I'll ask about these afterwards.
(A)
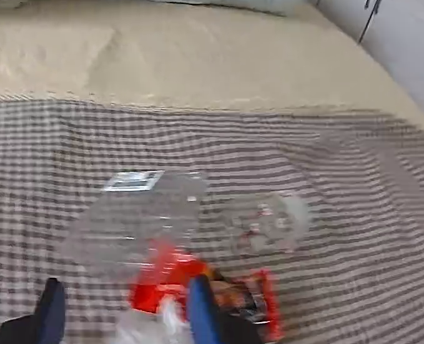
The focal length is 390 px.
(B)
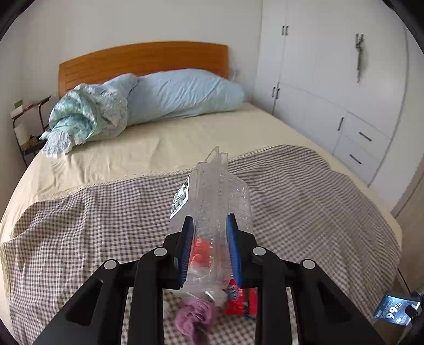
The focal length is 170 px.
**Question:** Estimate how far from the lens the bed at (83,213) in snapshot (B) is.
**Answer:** The estimated depth of the bed at (83,213) in snapshot (B) from the camera is 14.8 in.

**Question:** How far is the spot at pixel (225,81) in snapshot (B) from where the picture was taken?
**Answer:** Seen from the camera, the spot at pixel (225,81) in snapshot (B) lies at a depth of 41.2 in.

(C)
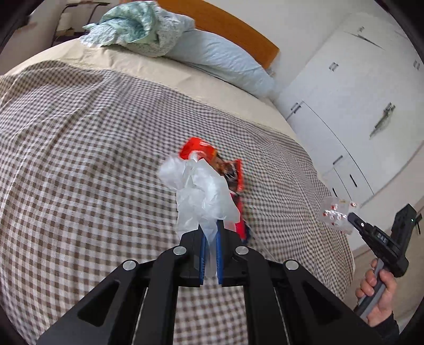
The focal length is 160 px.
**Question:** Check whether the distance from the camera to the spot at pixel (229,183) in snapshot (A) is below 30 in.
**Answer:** Yes

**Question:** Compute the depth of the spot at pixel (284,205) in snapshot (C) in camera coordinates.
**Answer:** The spot at pixel (284,205) in snapshot (C) sits 16.3 in from the camera.

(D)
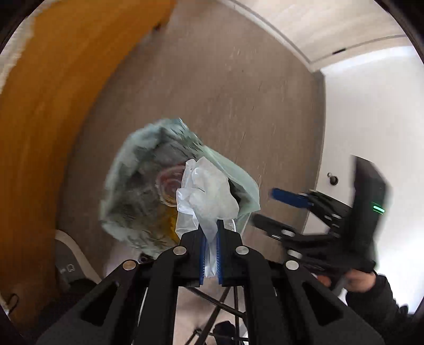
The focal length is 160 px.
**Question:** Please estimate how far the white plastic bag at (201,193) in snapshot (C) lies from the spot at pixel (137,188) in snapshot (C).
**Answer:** The real-world distance between the white plastic bag at (201,193) in snapshot (C) and the spot at pixel (137,188) in snapshot (C) is approximately 5.2 in.

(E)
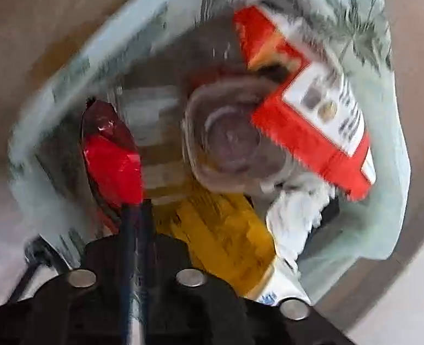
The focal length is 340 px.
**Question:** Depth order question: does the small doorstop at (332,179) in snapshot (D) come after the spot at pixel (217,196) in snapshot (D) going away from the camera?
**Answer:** Yes

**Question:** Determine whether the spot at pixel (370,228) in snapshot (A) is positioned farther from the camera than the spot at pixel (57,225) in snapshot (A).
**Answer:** Yes

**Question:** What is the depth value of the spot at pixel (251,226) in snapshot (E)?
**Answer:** The camera's distance to the spot at pixel (251,226) in snapshot (E) comes out to 8.8 in.

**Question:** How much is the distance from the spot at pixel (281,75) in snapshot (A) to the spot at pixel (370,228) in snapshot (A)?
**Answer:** Measured point to point, the spot at pixel (281,75) in snapshot (A) and the spot at pixel (370,228) in snapshot (A) are 16.5 in apart.

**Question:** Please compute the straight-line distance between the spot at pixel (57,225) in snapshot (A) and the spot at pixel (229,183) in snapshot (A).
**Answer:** Measured in 3D, the distance from the spot at pixel (57,225) in snapshot (A) to the spot at pixel (229,183) in snapshot (A) is 9.2 in.

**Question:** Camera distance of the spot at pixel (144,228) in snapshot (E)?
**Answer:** Relative to the camera, the spot at pixel (144,228) in snapshot (E) sits at a depth of 4.4 in.

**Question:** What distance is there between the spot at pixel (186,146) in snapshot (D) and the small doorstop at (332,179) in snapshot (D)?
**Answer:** The estimated distance from the small doorstop at (332,179) in snapshot (D) to the spot at pixel (186,146) in snapshot (D) is 27.1 in.

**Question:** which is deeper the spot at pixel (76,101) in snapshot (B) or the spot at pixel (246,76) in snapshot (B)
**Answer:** Comparing the spot at pixel (76,101) in snapshot (B) with the spot at pixel (246,76) in snapshot (B), the object at greater depth is the spot at pixel (246,76) in snapshot (B).

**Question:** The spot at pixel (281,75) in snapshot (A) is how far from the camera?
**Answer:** The spot at pixel (281,75) in snapshot (A) is at a depth of 32.7 in.

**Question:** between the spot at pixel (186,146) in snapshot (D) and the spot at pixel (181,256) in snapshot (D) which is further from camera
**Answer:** Comparing how far the spot at pixel (186,146) in snapshot (D) and the spot at pixel (181,256) in snapshot (D) are from the camera, the farther is the spot at pixel (186,146) in snapshot (D).

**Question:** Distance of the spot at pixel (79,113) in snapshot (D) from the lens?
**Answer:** Relative to the camera, the spot at pixel (79,113) in snapshot (D) sits at a depth of 9.8 in.

